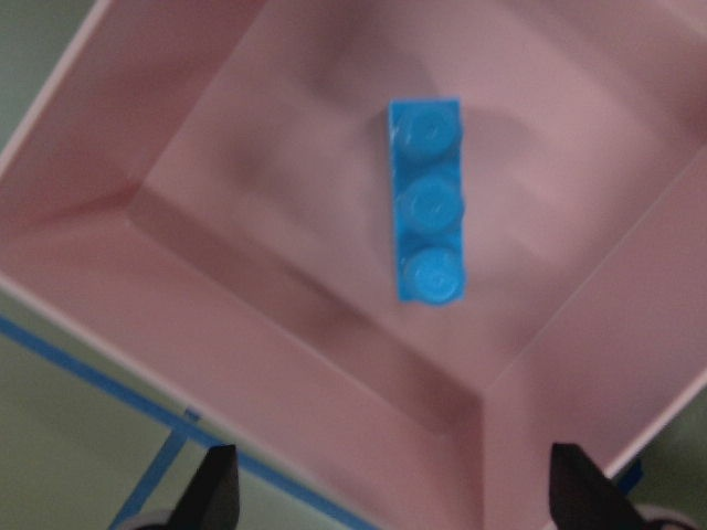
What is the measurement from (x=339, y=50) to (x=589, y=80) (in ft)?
0.45

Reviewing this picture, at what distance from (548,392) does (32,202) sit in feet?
0.84

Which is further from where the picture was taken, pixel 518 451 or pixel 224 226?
pixel 224 226

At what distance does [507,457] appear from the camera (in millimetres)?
260

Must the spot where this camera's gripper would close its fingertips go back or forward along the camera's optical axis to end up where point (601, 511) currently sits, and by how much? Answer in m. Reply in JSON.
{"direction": "back", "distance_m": 0.046}

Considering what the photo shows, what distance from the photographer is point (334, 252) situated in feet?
0.97

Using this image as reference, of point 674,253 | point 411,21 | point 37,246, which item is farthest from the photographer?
point 411,21

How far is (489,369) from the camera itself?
1.021 feet

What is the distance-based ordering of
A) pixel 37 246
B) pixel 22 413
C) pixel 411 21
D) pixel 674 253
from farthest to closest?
1. pixel 22 413
2. pixel 411 21
3. pixel 674 253
4. pixel 37 246

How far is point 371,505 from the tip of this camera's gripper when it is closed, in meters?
0.08

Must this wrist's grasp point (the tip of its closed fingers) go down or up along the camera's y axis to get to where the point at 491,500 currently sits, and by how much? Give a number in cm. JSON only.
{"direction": "down", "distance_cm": 5.6}

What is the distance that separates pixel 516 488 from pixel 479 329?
0.307 ft

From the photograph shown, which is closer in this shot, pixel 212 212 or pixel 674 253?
pixel 674 253

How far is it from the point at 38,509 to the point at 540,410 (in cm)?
31.8

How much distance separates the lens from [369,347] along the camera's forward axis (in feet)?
1.01

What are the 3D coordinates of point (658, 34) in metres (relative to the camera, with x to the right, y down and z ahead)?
(0.164, -0.126, 0.276)

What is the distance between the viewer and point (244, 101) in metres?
0.28

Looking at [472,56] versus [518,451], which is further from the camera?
[472,56]

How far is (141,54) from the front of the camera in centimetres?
21.0

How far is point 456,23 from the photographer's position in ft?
0.90

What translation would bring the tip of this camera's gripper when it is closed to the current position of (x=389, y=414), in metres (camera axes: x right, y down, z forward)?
(0.007, 0.031, 0.145)

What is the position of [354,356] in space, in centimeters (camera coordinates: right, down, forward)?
(-0.1, 5.4, 30.8)

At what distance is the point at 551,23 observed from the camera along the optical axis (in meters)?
0.28

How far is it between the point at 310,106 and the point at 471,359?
0.17 m

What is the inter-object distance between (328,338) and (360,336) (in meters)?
0.02

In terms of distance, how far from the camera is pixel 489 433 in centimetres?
28.6

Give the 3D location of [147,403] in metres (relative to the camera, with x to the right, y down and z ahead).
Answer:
(-0.128, 0.084, 0.314)
